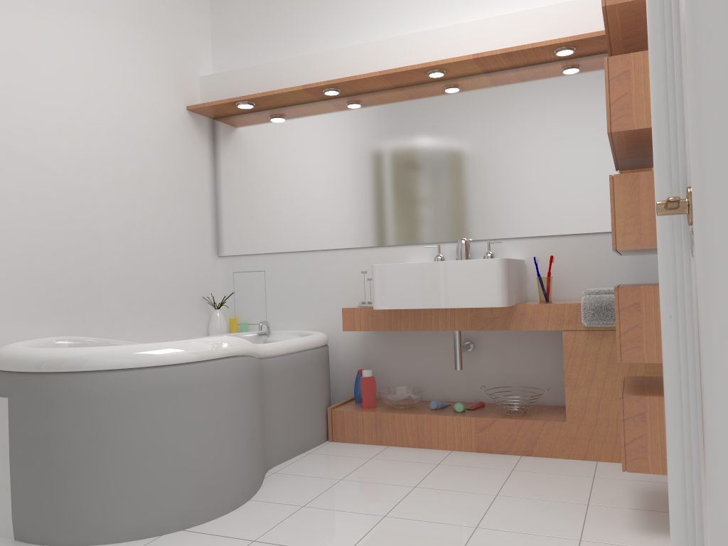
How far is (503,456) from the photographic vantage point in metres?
2.96

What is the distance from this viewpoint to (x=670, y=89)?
1.15 m

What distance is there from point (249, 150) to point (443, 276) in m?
1.71

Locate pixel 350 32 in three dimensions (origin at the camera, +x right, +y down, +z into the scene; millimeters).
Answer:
(-81, -1407, 3687)

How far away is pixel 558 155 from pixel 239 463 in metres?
2.14

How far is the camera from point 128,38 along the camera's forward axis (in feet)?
11.2

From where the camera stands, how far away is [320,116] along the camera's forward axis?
3757 mm

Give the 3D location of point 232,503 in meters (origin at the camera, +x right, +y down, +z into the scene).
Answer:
(-0.49, 0.87, 2.37)

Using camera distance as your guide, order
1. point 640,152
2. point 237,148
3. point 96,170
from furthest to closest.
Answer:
point 237,148 → point 96,170 → point 640,152

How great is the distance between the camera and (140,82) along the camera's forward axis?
347 cm

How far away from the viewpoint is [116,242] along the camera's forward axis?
327 centimetres

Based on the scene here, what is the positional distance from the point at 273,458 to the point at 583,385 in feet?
4.76

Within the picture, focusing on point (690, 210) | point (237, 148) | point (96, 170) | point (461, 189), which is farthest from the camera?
point (237, 148)

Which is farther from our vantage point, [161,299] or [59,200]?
[161,299]

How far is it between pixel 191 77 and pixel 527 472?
9.69 feet

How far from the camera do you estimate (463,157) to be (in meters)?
3.41

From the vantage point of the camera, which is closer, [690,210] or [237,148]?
[690,210]

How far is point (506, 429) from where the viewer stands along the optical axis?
2974mm

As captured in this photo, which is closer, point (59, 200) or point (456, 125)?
point (59, 200)

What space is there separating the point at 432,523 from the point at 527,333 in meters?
1.38

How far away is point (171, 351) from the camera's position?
2.21 meters

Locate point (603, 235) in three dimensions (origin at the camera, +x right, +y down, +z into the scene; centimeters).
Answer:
(119, -19, 314)

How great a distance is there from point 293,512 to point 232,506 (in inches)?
9.3
